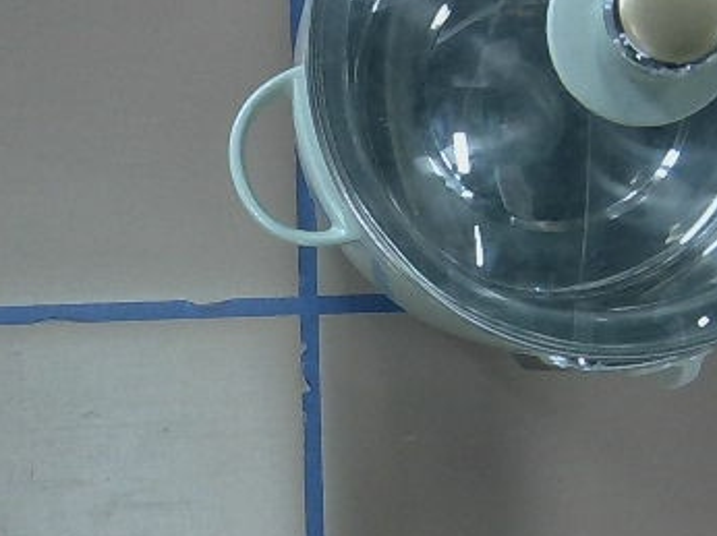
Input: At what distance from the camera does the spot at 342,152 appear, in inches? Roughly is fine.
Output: 15 inches.
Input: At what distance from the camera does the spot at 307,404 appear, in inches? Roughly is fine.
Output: 20 inches.
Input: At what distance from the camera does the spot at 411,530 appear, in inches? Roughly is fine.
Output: 20 inches.
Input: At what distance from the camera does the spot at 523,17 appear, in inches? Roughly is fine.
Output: 17 inches.
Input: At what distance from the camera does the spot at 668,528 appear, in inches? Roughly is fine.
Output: 21 inches.
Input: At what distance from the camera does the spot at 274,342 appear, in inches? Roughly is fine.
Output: 20 inches.
